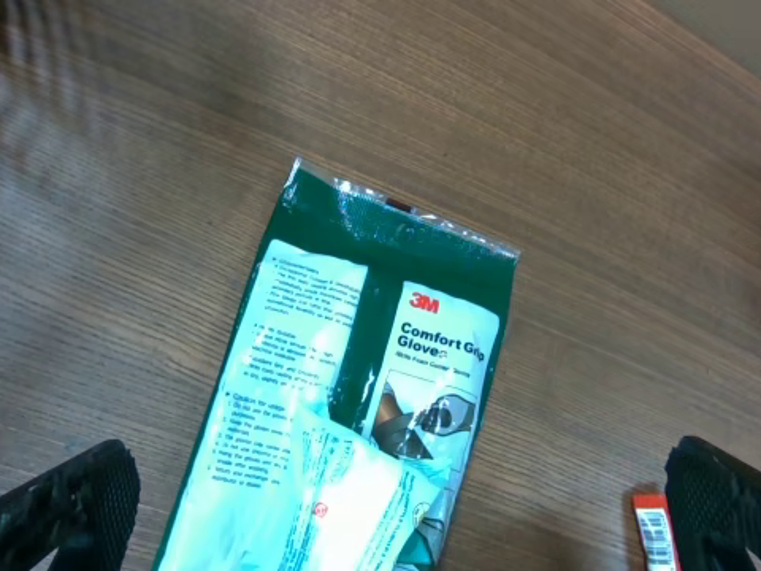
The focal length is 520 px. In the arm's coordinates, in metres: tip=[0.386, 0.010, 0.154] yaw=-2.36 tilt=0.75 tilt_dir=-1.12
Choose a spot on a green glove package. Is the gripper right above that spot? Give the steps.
Green glove package: pixel (343, 421)
Where the gripper would land: (310, 437)
Error right in the picture ≈ 0.016 m
Error up in the picture ≈ 0.007 m
Picture right, in the arm's axes = (cos(yaw), sin(yaw)) = (cos(-2.36), sin(-2.36)) = (-0.710, -0.704)
Picture up, in the arm's axes = (-sin(yaw), cos(yaw)) = (0.704, -0.710)
Move = error right × picture right + error up × picture up = 0.016 × (-0.710, -0.704) + 0.007 × (0.704, -0.710) = (-0.006, -0.016) m
Target = tip + move = (0.386, 0.010) + (-0.006, -0.016) = (0.380, -0.006) m
Distance to move = √((-0.006)² + (-0.016)²) = 0.017 m
Lined up (within 0.02 m)? 0.017 < 0.02, so yes
